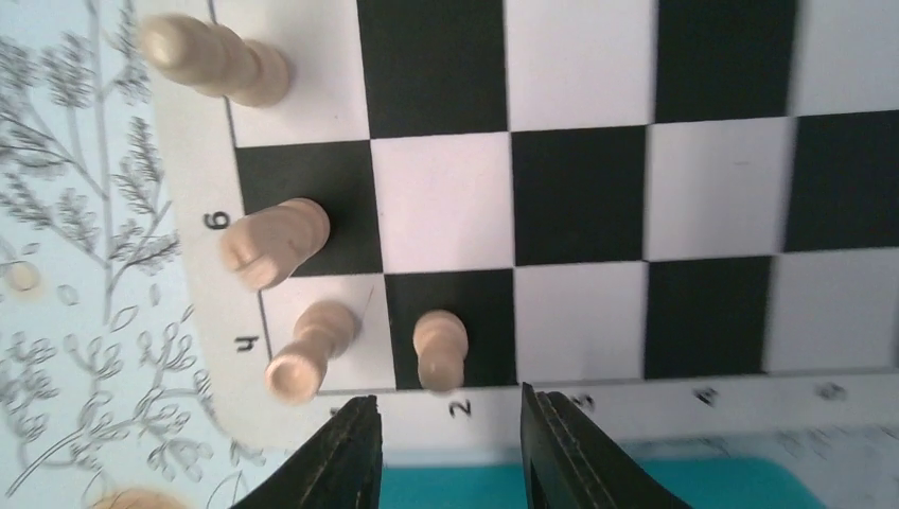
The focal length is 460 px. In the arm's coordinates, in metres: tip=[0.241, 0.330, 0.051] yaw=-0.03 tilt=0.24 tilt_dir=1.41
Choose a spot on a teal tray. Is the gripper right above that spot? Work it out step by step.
Teal tray: at (747, 483)
Where the gripper would land: (459, 380)
Offset right in the picture ≈ 0.089 m
Offset up in the picture ≈ -0.044 m
Picture right, in the arm's axes = (cos(yaw), sin(yaw)) = (cos(-0.03), sin(-0.03)) = (1.000, -0.030)
Picture up, in the arm's axes = (-sin(yaw), cos(yaw)) = (0.030, 1.000)
Move = offset right * picture right + offset up * picture up = 0.089 * (1.000, -0.030) + (-0.044) * (0.030, 1.000) = (0.088, -0.047) m
Goal = tip + move = (0.241, 0.330) + (0.088, -0.047) = (0.329, 0.283) m
Distance to move = sqrt(0.088^2 + (-0.047)^2) = 0.100 m
Lined up (within 0.02 m)? 0.100 >= 0.02, so no
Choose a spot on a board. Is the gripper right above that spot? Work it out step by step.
Board: at (597, 172)
Where the gripper would land: (459, 380)
Offset right in the picture ≈ 0.039 m
Offset up in the picture ≈ 0.050 m
Picture right, in the arm's axes = (cos(yaw), sin(yaw)) = (cos(-0.03), sin(-0.03)) = (1.000, -0.030)
Picture up, in the arm's axes = (-sin(yaw), cos(yaw)) = (0.030, 1.000)
Move = offset right * picture right + offset up * picture up = 0.039 * (1.000, -0.030) + 0.050 * (0.030, 1.000) = (0.041, 0.049) m
Goal = tip + move = (0.241, 0.330) + (0.041, 0.049) = (0.282, 0.379) m
Distance to move = sqrt(0.041^2 + 0.049^2) = 0.064 m
Lined up (within 0.02 m)? 0.064 >= 0.02, so no
